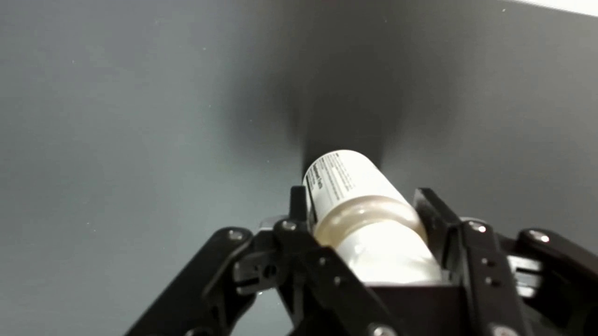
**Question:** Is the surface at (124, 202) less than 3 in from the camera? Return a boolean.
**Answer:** False

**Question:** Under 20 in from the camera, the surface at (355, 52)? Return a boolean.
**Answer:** True

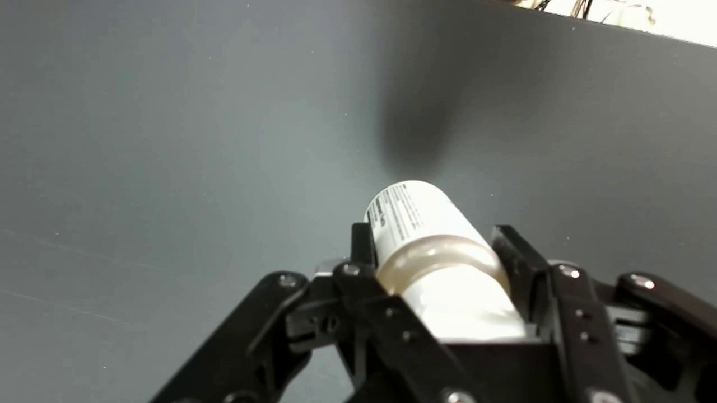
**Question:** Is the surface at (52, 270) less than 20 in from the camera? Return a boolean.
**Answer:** True

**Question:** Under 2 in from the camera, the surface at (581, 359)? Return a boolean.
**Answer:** False

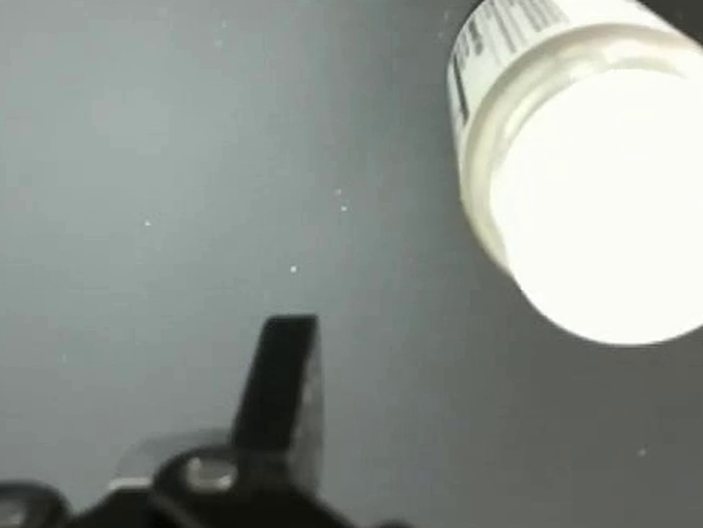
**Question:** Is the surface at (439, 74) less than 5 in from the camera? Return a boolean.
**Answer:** False

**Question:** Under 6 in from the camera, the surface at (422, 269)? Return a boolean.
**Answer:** False

